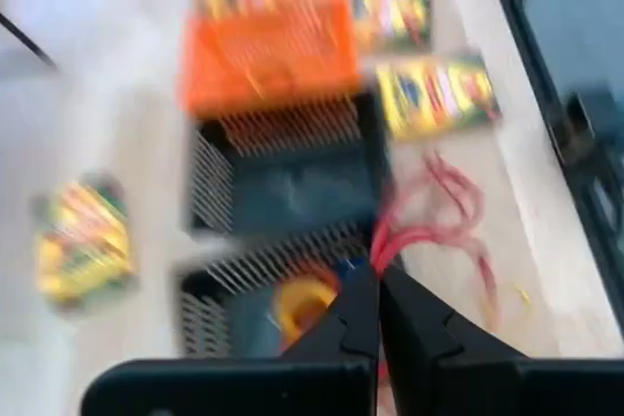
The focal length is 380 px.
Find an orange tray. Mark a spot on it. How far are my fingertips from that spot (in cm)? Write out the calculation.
Where the fingertips would meet: pixel (375, 277), depth ≈ 11.0 cm
Orange tray: pixel (272, 58), depth ≈ 39.0 cm
Forward = object depth − fingertip depth = 39.0 − 11.0 = 28.0 cm
Right of the fingertips ≈ -8.2 cm
Down from the fingertips ≈ -18.0 cm
Straight-line distance = √(forward² + right² + down²) = √(28.0² + (-8.2)² + (-18.0)²) = 34.3 cm
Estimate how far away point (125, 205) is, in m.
0.35
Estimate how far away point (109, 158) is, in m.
0.37
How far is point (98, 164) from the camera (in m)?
0.37
